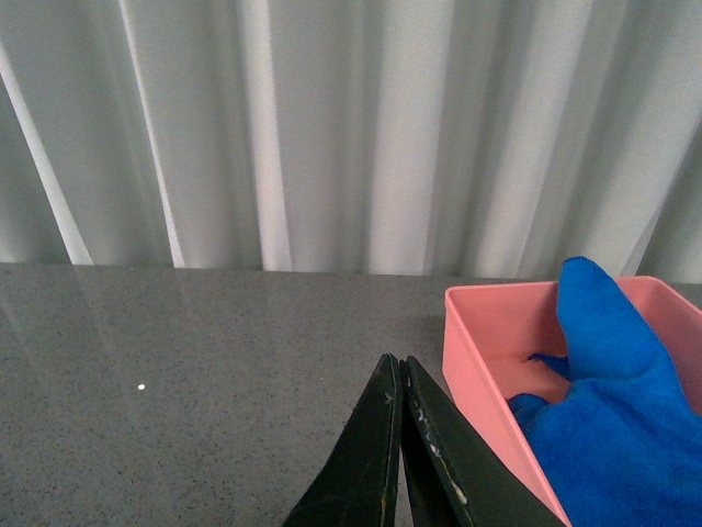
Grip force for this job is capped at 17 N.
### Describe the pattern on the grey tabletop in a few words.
fine dark speckles

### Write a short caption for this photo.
Blue towel in a pink bin

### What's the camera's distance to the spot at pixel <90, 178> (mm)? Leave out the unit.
601

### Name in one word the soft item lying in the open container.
towel

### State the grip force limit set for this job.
17 N

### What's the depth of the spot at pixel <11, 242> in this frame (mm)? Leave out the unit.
655

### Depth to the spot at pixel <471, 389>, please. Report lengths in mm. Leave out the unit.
381

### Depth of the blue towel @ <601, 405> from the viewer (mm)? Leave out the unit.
346

